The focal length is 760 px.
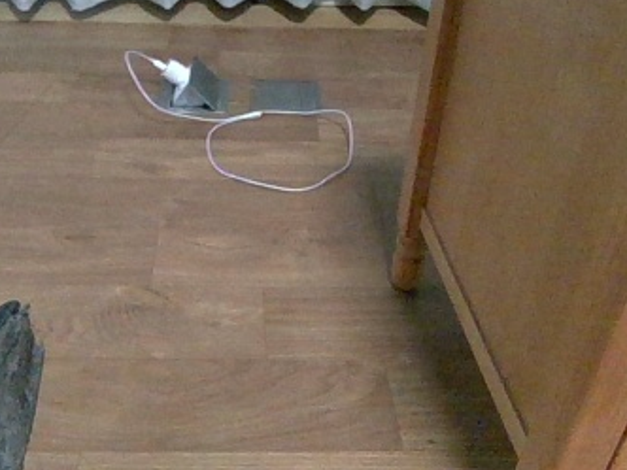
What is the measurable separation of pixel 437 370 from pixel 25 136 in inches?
29.60

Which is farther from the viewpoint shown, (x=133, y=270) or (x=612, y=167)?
(x=133, y=270)

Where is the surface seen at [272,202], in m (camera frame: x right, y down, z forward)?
(-0.059, -0.047, 1.082)

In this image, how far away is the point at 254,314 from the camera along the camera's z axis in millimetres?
899

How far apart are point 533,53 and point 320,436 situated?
0.430m

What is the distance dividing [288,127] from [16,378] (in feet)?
3.909

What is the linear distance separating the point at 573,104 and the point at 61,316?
63.2cm

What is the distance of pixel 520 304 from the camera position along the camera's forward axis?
0.589 m

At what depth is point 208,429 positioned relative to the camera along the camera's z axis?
76.2cm

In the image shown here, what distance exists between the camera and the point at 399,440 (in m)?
0.769

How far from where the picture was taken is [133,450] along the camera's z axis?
0.737 m

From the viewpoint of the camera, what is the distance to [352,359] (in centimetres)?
85.5

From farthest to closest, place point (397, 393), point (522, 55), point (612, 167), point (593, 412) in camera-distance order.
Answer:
point (397, 393) → point (522, 55) → point (593, 412) → point (612, 167)

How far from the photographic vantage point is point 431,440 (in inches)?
30.37

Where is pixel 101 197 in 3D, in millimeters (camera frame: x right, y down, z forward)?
(-305, -54, 1063)

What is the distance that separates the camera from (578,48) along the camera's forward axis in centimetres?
45.8

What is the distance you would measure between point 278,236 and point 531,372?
50.3cm

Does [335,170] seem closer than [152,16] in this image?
Yes

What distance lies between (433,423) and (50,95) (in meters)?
0.896

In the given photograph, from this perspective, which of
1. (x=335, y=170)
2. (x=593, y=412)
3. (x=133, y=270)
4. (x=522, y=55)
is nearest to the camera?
(x=593, y=412)

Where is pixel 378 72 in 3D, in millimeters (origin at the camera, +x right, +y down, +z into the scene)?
(126, -318, 1468)

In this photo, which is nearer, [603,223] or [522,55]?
[603,223]

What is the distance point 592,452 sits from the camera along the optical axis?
0.513m
